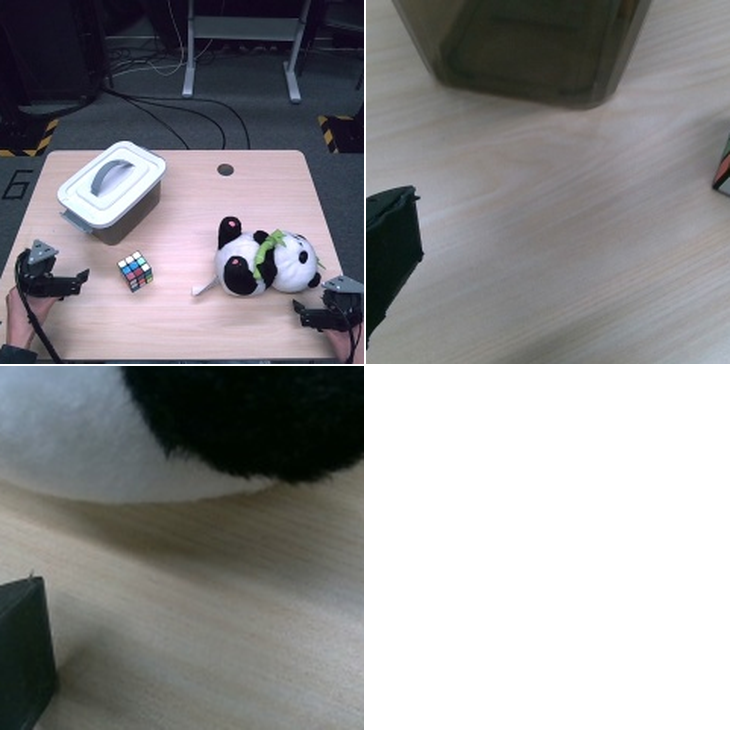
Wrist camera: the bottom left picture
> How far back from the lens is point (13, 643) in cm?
8
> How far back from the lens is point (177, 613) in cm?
13
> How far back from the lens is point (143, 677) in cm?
12
